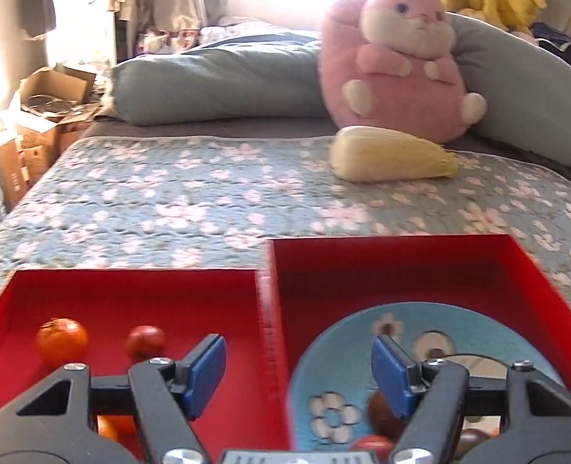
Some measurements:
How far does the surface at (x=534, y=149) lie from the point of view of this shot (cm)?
71.1 centimetres.
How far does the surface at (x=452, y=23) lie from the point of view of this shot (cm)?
76.0 centimetres.
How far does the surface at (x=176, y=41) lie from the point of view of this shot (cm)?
195.9 centimetres.
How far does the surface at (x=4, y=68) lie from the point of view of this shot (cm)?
148.2 centimetres.
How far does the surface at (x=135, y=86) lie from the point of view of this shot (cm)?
71.8 centimetres.
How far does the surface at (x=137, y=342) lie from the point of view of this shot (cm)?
26.1 centimetres.
